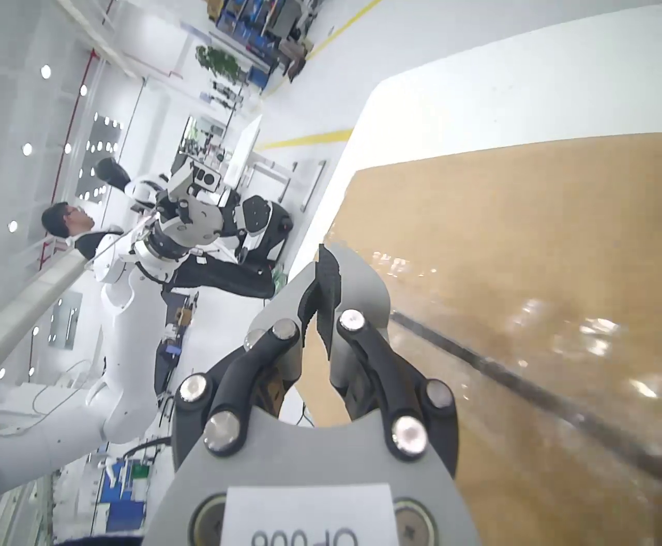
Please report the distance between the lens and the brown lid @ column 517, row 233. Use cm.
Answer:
12.0 centimetres
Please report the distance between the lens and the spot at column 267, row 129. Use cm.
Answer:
426.9 centimetres
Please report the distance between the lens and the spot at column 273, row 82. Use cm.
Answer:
490.4 centimetres
